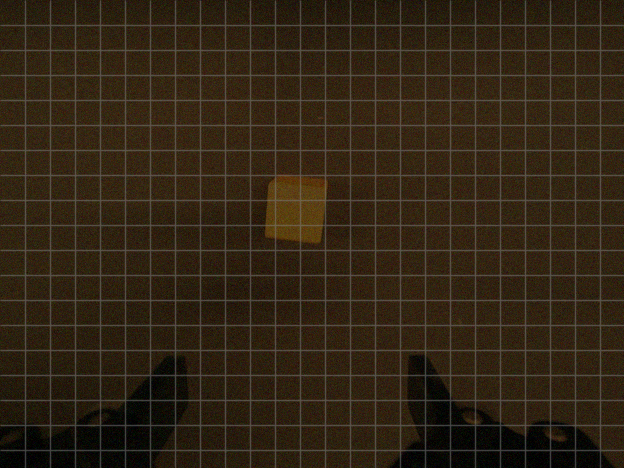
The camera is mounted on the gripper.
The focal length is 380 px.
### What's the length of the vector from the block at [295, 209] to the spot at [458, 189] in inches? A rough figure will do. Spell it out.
Six inches

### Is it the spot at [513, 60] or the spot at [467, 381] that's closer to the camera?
The spot at [513, 60]

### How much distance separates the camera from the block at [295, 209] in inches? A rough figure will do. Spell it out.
Thirteen inches

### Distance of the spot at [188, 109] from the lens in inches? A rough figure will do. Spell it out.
Fourteen inches

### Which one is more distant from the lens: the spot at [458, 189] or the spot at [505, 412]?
The spot at [505, 412]

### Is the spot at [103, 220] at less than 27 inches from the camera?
Yes

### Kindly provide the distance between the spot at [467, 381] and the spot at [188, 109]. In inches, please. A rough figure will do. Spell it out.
Sixteen inches

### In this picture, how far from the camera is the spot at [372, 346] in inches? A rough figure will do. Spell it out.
Seventeen inches

